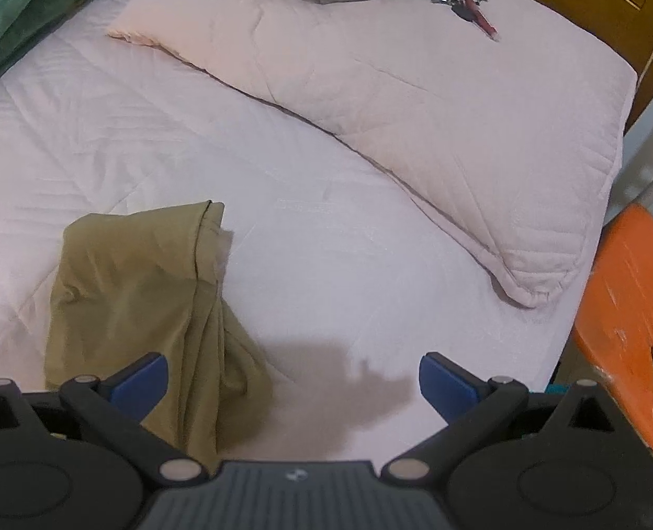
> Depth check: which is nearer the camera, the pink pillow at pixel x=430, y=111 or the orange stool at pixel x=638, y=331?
pink pillow
